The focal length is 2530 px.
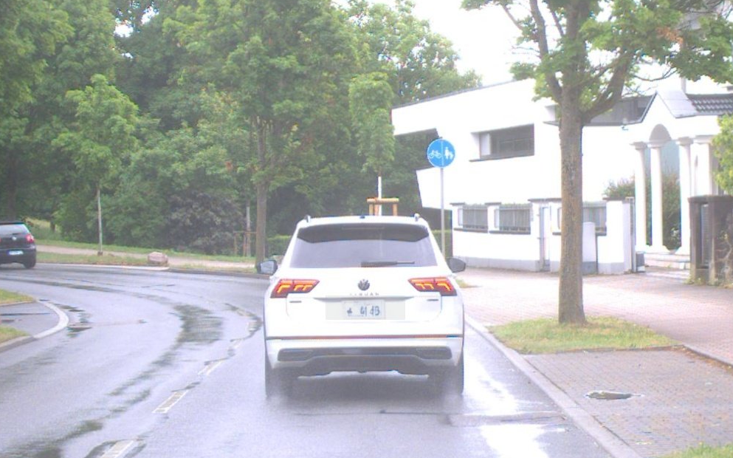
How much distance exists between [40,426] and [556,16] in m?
13.8

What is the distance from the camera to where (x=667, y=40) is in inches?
1180

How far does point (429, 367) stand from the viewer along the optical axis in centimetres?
2172

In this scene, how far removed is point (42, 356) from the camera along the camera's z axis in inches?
1380

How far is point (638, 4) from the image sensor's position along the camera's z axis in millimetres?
29277

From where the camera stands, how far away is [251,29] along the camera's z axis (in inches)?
2614

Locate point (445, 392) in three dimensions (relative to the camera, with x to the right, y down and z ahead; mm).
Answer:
(669, 1383, 21511)

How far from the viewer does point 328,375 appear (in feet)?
71.4

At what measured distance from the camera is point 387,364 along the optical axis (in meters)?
21.6

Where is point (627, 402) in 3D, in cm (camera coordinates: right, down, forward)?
(235, 155, 2266)

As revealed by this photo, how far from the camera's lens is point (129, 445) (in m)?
19.1

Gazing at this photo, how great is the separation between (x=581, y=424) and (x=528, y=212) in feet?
180

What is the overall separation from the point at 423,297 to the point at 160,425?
2587 millimetres

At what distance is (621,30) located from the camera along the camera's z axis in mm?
30097

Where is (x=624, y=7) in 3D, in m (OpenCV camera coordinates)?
(3.22, -2.76, 31.62)
